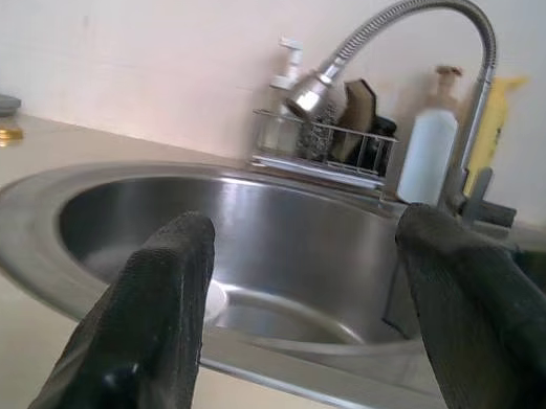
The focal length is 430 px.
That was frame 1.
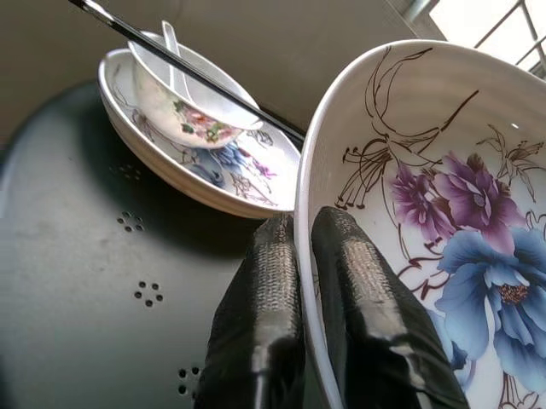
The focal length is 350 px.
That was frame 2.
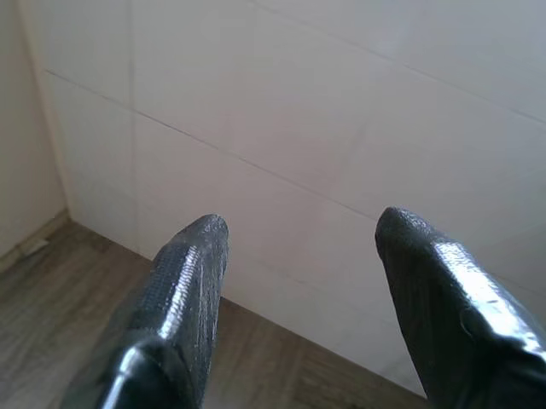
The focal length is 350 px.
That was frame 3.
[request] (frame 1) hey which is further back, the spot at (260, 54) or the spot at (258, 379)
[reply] The spot at (260, 54).
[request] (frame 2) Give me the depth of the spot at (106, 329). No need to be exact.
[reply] 0.16 m.
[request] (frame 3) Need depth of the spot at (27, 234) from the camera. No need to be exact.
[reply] 0.84 m.
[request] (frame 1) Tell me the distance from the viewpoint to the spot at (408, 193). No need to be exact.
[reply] 0.59 m.
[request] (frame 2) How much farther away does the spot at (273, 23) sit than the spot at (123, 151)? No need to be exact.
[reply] 0.25 m.
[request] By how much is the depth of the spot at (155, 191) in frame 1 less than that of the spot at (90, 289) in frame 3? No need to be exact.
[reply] 0.34 m.
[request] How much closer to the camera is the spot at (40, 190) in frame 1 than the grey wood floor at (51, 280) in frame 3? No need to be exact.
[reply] 0.47 m.
